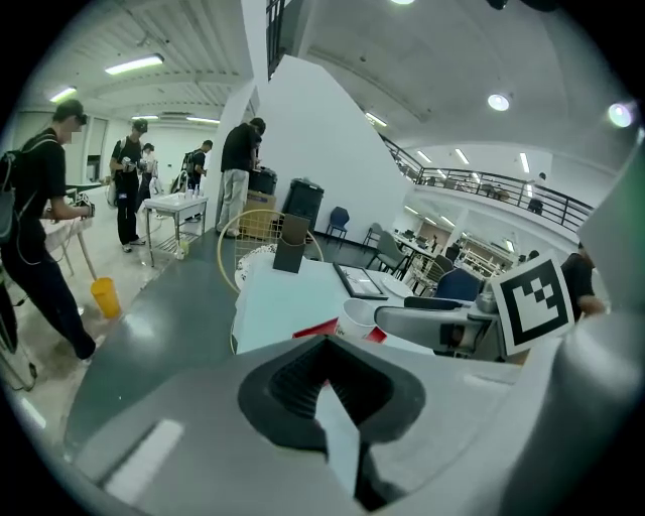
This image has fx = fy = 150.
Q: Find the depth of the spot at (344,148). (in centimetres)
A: 271.3 cm
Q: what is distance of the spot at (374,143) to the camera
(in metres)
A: 2.819 m
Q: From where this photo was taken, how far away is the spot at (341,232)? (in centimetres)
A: 342.0 cm
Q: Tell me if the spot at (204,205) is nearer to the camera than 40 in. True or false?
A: false
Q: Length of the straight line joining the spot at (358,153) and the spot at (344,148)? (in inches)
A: 13.4 in
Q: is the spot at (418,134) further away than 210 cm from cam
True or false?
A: true
